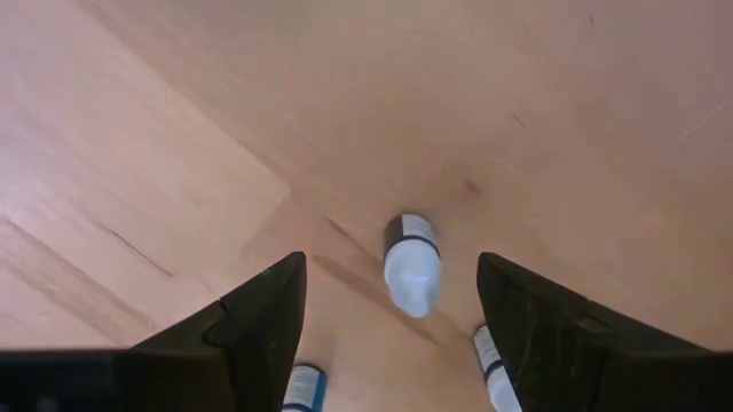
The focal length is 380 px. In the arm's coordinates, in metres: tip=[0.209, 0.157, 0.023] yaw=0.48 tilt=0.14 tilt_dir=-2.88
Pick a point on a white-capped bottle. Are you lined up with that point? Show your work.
White-capped bottle: pixel (411, 262)
Spot straight below the gripper: (406, 256)
Error right in the picture ≈ 0.003 m
Error up in the picture ≈ -0.001 m
Picture right, in the arm's axes = (cos(yaw), sin(yaw)) = (cos(0.48), sin(0.48)) = (0.887, 0.462)
Picture up, in the arm's axes = (-sin(yaw), cos(yaw)) = (-0.462, 0.887)
Move = error right × picture right + error up × picture up = 0.003 × (0.887, 0.462) + (-0.001) × (-0.462, 0.887) = (0.003, 0.000) m
Goal = tip + move = (0.209, 0.157) + (0.003, 0.000) = (0.212, 0.157) m
Distance to move = √(0.003² + 0.000²) = 0.003 m
Lined up (within 0.02 m)? 0.003 < 0.02, so yes
